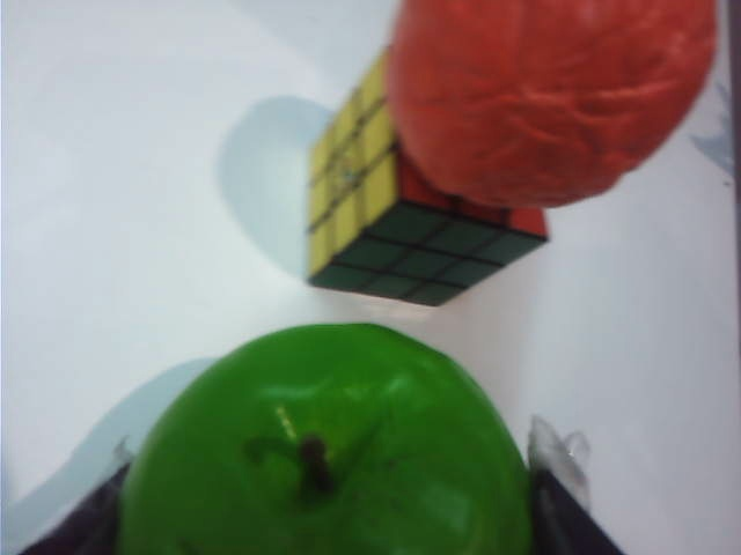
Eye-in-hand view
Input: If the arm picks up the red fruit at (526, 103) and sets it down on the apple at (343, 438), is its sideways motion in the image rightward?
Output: no
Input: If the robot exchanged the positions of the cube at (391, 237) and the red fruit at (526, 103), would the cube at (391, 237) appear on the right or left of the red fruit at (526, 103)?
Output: right
